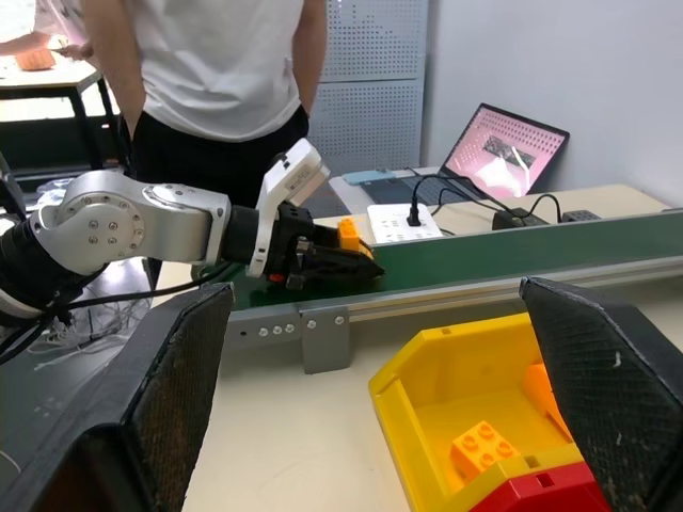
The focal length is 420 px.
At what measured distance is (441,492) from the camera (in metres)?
0.24

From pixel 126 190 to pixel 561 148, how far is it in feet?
3.00

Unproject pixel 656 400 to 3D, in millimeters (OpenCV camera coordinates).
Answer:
(47, 21, 61)

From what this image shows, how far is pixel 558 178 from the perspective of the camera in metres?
0.95

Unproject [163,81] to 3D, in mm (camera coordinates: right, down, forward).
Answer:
(-318, -322, 770)

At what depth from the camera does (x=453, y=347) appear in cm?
31.3

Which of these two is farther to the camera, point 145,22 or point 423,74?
point 423,74

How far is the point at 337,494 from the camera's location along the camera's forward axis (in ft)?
0.94

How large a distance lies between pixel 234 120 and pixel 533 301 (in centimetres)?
81.0

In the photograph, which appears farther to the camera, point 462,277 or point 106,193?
point 462,277

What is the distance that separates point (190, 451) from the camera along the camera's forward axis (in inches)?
2.92

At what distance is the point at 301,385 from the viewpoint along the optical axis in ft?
1.21

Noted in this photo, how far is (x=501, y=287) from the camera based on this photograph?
378 mm

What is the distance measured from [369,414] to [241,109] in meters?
0.66

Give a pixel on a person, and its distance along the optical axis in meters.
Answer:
(219, 75), 0.781 meters

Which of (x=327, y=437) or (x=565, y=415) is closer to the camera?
(x=565, y=415)

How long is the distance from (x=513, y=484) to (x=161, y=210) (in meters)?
0.27

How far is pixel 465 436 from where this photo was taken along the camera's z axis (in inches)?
11.05
